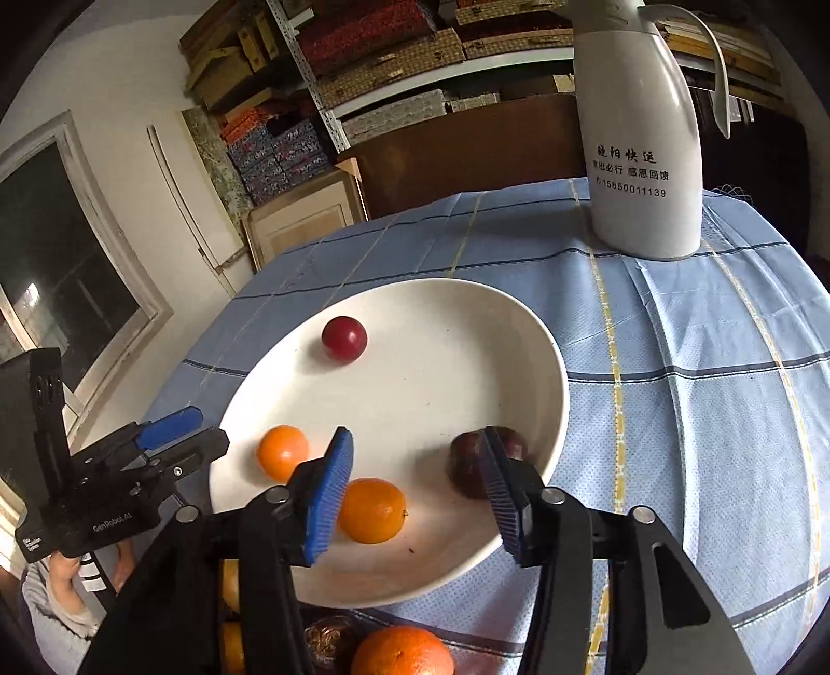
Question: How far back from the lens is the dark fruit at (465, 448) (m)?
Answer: The depth is 0.158 metres.

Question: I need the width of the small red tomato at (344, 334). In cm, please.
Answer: 3.8 centimetres, roughly.

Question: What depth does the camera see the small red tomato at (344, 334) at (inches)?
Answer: The small red tomato at (344, 334) sits about 10.0 inches away.

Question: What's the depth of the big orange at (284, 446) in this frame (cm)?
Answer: It's 19.5 centimetres away.

